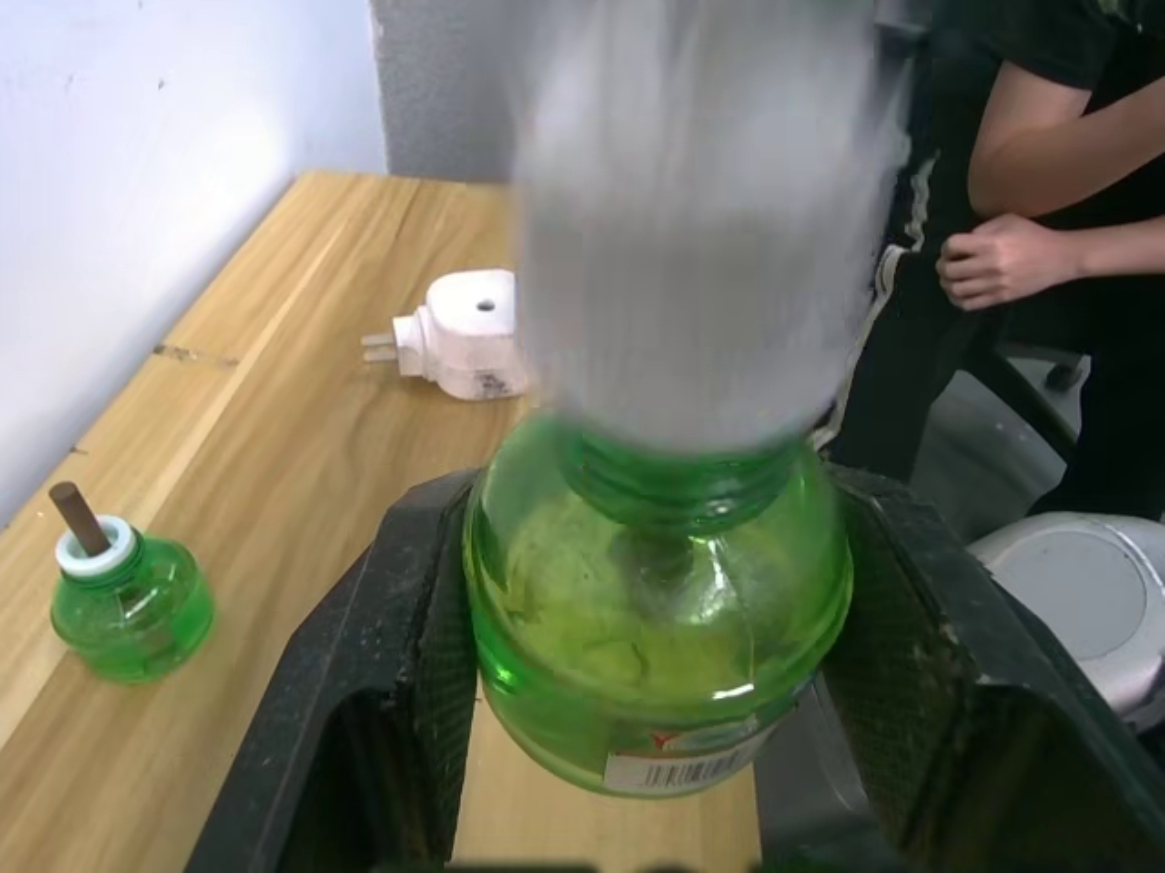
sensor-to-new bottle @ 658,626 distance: 7 cm.
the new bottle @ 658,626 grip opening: 4 cm.
